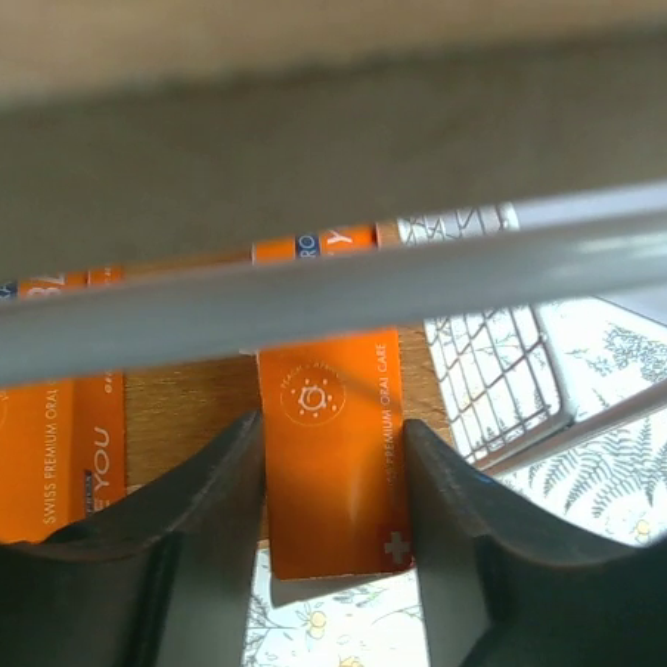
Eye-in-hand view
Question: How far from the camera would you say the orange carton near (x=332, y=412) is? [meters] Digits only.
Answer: 0.133

